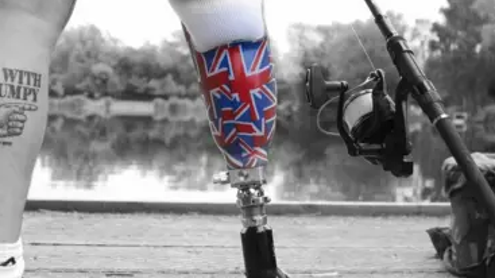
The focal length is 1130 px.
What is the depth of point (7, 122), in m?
1.22
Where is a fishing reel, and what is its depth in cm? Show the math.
Location: (367, 118)
Endpoints: (310, 66), (413, 165)
Apparent size = √((413 − 310)² + (165 − 66)²) = 143 px
Actual size ≈ 18.0 cm
Depth = focal length × actual size / apparent size = 1130 × 18.0 / 143 = 142.2 cm
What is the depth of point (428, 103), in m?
1.39
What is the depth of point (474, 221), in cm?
168.3
